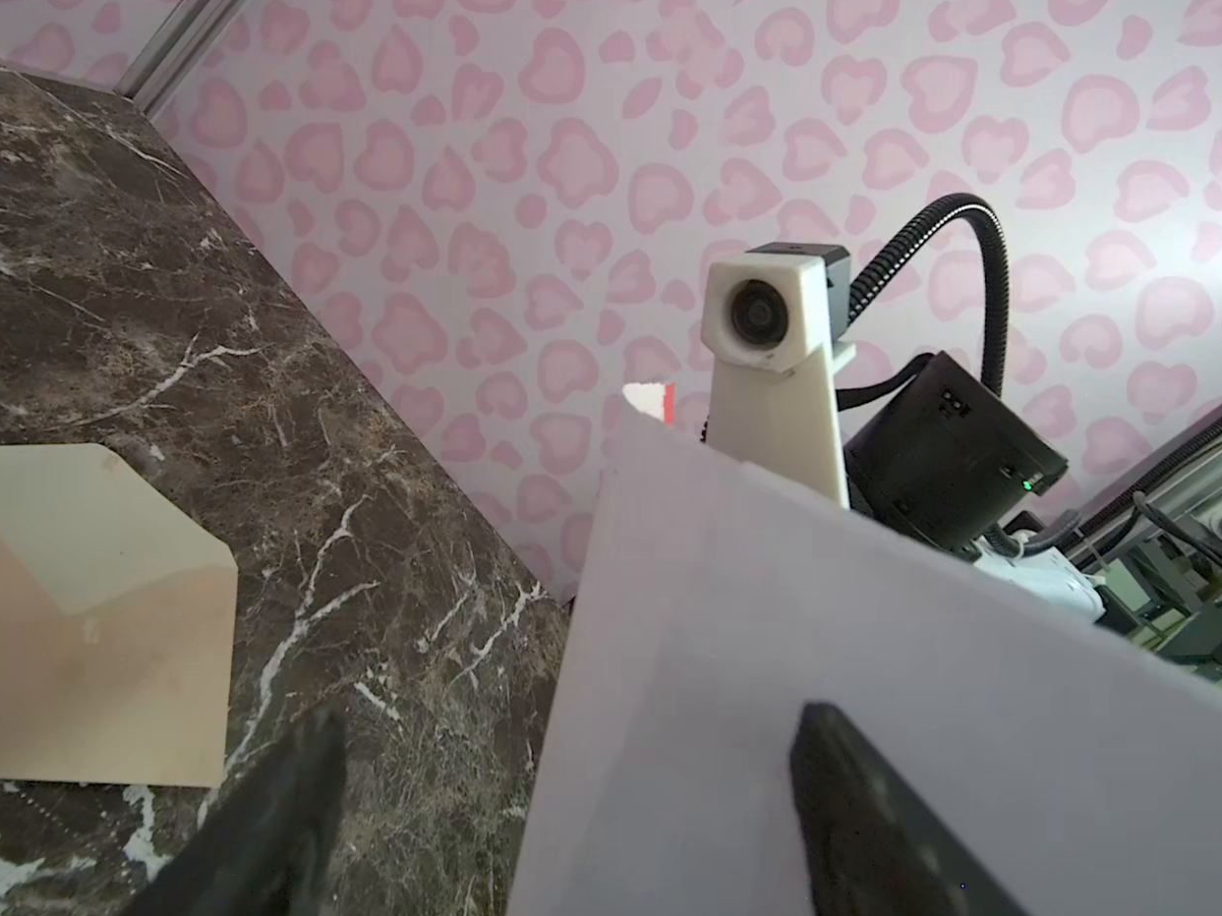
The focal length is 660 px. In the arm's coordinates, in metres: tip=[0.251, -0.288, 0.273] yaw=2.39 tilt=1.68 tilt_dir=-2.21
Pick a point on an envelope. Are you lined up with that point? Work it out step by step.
Envelope: pixel (5, 641)
Where the gripper would land if lowered straight down: below the picture
Error right in the picture ~ -0.077 m
Error up in the picture ~ 0.165 m
Picture right, in the arm's axes = (cos(yaw), sin(yaw)) = (cos(2.39), sin(2.39)) = (-0.731, 0.683)
Picture up, in the arm's axes = (-sin(yaw), cos(yaw)) = (-0.683, -0.731)
Move = error right * picture right + error up * picture up = -0.077 * (-0.731, 0.683) + 0.165 * (-0.683, -0.731) = (-0.056, -0.173) m
Target = tip + move = (0.251, -0.288) + (-0.056, -0.173) = (0.195, -0.461) m
Length of the move = sqrt((-0.056)**2 + (-0.173)**2) = 0.182 m
Lined up (within 0.02 m)? 0.182 >= 0.02, so no
